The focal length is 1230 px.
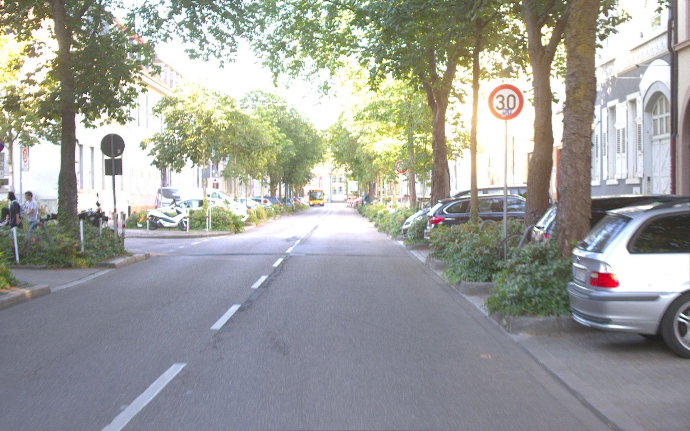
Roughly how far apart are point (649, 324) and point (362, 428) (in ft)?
12.6

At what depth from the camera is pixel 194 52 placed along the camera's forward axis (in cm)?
2940

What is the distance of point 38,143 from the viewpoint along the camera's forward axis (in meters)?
46.5

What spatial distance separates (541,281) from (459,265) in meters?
7.39

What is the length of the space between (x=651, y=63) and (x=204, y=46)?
13169 millimetres

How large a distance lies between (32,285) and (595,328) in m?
11.6

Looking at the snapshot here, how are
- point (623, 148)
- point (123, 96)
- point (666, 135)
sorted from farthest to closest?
point (623, 148)
point (666, 135)
point (123, 96)

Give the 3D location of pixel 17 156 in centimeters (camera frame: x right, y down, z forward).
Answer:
(-1292, -217, 4884)

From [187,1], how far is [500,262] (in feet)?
38.8

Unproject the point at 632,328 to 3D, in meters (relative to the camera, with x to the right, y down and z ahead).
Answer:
(2.62, 1.06, 11.14)

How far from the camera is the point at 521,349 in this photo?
13.1 meters

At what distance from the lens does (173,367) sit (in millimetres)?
11275

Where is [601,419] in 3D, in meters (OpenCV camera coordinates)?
(1.90, 1.52, 9.04)

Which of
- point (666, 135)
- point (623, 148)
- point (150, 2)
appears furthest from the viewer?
point (623, 148)

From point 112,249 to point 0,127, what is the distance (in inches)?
827

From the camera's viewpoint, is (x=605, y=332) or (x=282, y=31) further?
(x=282, y=31)

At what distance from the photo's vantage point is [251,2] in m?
31.3

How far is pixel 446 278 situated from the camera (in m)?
23.8

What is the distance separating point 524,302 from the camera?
1393 cm

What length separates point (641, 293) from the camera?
11.1 m

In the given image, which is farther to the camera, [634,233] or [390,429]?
[634,233]

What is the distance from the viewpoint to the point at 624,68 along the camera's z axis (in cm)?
3801

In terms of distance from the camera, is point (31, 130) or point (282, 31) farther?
point (31, 130)
